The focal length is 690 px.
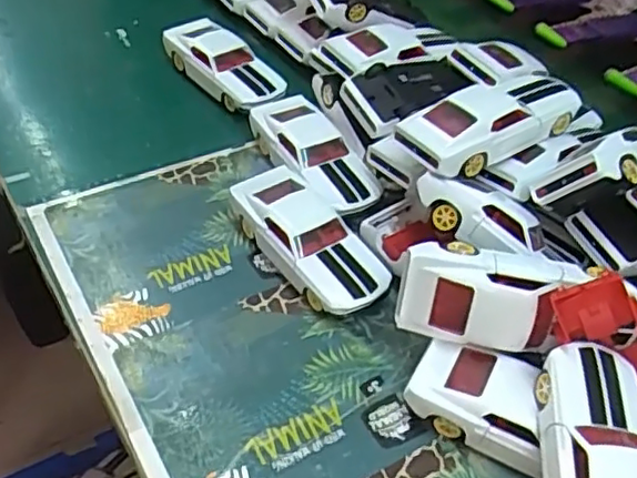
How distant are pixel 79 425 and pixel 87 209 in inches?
33.85

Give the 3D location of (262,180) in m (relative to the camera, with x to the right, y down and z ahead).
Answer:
(-0.040, -0.042, 0.496)

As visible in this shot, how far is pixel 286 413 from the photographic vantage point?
0.392 metres

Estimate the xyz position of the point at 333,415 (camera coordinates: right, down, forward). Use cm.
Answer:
(0.9, 10.1, 39.5)

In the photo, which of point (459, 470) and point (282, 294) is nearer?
point (459, 470)

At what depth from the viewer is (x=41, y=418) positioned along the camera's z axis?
1.247 metres

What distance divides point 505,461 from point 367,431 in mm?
77

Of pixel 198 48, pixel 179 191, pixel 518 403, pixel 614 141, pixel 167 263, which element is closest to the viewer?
pixel 518 403

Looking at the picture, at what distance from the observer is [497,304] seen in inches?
14.79

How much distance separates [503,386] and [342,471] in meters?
0.099

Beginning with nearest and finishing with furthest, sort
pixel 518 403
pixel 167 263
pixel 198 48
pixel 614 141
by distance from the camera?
pixel 518 403 → pixel 614 141 → pixel 167 263 → pixel 198 48

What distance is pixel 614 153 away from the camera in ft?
1.344

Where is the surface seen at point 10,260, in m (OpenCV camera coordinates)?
(-0.511, 0.035, 1.137)

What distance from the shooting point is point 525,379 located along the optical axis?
0.378 meters

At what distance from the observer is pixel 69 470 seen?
106.8cm

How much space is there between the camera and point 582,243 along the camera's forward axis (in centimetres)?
45.8

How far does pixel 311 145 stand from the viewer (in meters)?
0.518

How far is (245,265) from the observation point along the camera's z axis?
1.551 feet

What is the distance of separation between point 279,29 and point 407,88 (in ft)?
0.651

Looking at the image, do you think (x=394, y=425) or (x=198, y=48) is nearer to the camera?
(x=394, y=425)

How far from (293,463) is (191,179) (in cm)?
24.7

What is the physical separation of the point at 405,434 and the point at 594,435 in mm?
102

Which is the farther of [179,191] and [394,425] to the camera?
[179,191]
